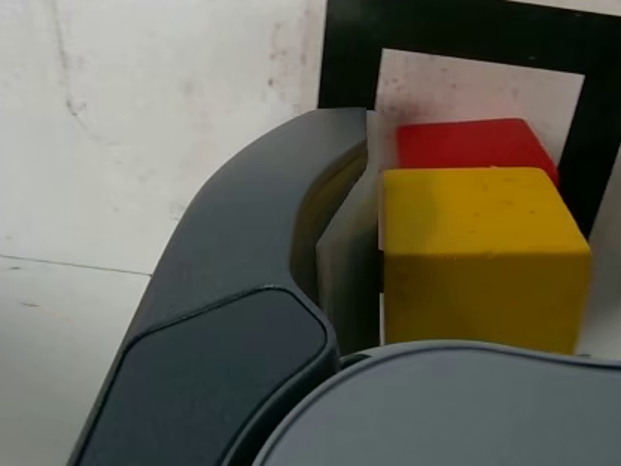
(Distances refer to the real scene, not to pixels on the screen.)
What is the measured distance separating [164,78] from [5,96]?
0.052m

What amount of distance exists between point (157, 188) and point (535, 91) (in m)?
0.126

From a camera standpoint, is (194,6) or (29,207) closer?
(194,6)

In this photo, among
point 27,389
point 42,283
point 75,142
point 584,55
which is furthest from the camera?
point 27,389

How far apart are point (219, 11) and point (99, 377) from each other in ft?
0.516

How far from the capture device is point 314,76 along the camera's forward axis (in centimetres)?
17.3

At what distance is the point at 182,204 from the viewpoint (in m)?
0.202

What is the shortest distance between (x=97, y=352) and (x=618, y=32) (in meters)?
0.218

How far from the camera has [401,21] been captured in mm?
162

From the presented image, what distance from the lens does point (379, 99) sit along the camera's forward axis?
175 millimetres

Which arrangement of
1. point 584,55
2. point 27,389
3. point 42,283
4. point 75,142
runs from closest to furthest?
point 584,55 < point 75,142 < point 42,283 < point 27,389

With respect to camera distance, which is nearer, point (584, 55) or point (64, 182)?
point (584, 55)

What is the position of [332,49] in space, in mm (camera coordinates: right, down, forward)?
(7, -54, 169)

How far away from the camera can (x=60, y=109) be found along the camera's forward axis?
0.187 m

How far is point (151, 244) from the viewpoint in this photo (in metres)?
0.211

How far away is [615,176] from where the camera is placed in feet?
0.593

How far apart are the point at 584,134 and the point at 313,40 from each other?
3.51 inches

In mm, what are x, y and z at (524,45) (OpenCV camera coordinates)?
(63, -55, 162)

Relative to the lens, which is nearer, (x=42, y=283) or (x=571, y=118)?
(x=571, y=118)

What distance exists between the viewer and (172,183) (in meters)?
0.197

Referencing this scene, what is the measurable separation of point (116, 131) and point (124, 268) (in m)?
0.053

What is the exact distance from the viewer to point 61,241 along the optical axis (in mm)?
214

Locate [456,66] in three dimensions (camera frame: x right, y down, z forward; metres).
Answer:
(0.044, -0.050, 0.167)
